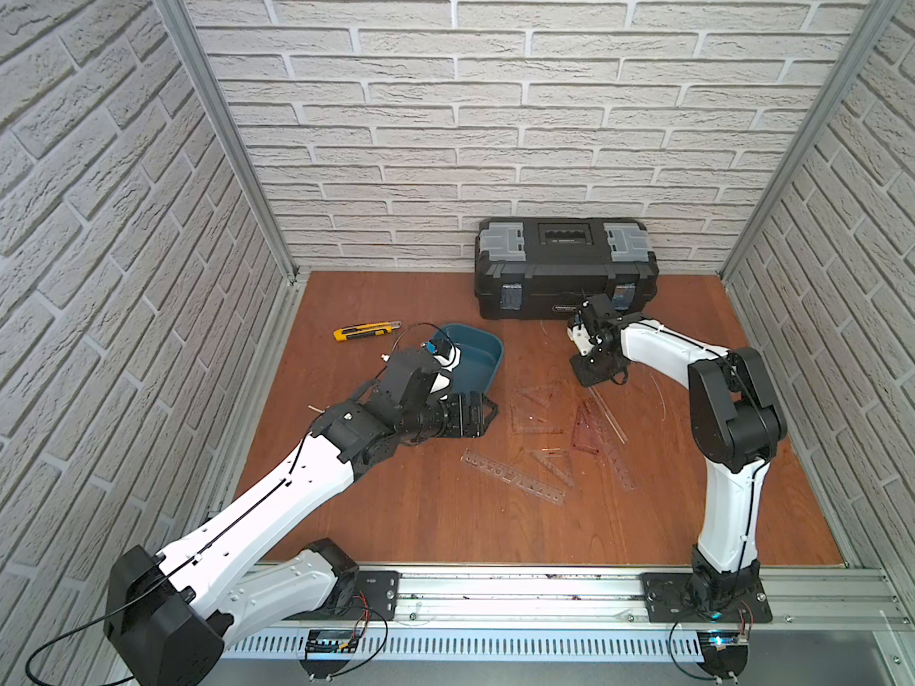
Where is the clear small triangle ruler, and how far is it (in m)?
(557, 462), 0.903 m
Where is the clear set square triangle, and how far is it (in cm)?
(522, 421), 95.4 cm
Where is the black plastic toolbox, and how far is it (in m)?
(591, 268), 0.999 m
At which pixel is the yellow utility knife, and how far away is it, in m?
(361, 330), 1.097 m
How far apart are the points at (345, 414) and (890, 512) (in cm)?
89.9
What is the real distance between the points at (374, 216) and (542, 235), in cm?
42.1
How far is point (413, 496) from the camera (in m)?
0.862
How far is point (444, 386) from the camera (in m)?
0.639
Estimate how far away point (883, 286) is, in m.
0.777
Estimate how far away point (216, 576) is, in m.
0.408
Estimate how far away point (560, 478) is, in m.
0.887
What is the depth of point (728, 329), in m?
1.122
